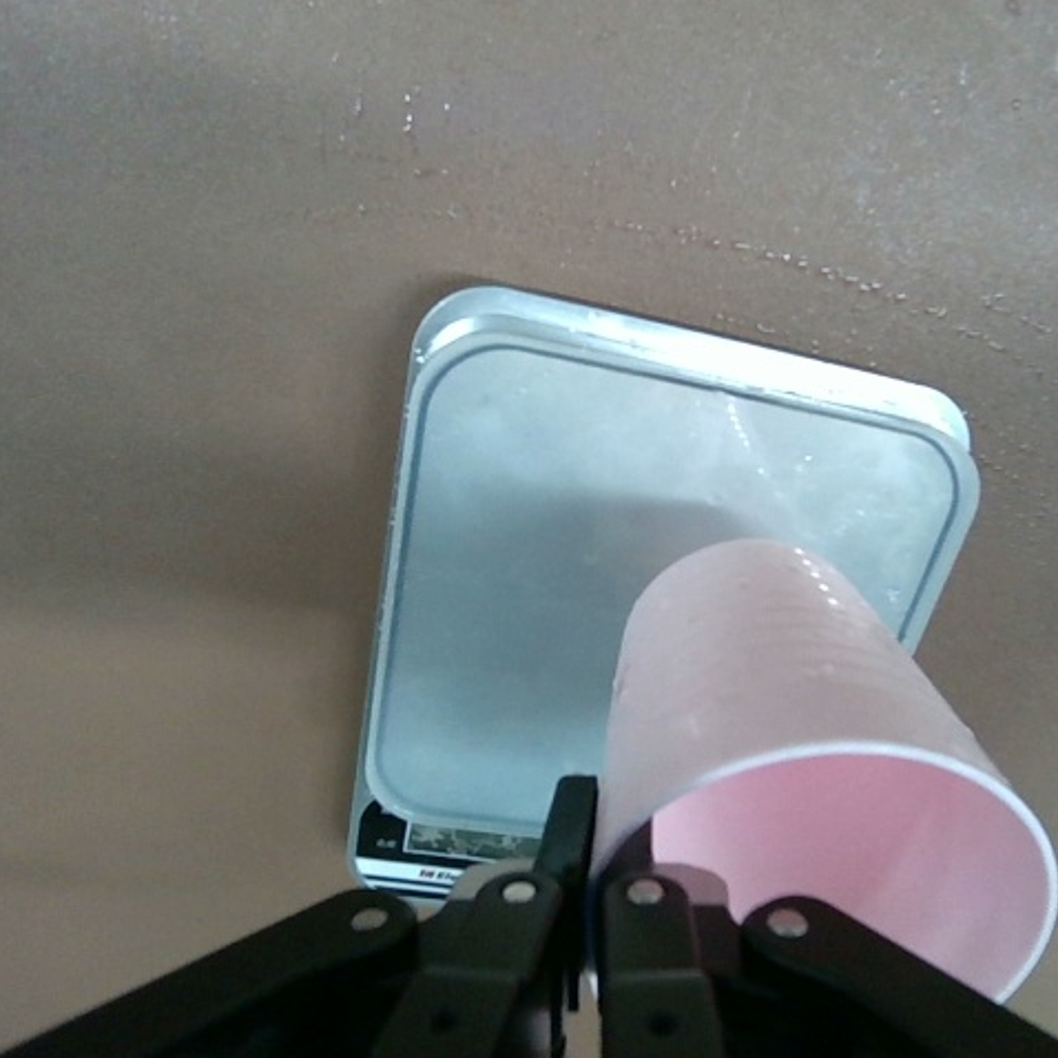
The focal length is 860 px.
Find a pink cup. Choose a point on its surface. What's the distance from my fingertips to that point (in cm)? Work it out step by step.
Where the fingertips would meet: pixel (603, 860), depth ≈ 16.4 cm
Pink cup: pixel (795, 716), depth ≈ 12.3 cm
Forward = object depth - fingertip depth = 12.3 - 16.4 = -4.1 cm
Right of the fingertips ≈ 3.0 cm
Down from the fingertips ≈ -3.6 cm
Distance = √(forward² + right² + down²) = √((-4.1)² + 3.0² + (-3.6)²) = 6.2 cm
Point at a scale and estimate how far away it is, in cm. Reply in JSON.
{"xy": [538, 505], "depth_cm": 20.6}
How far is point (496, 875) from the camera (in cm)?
12.5
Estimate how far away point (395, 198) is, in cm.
20.8
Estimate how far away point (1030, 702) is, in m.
0.294
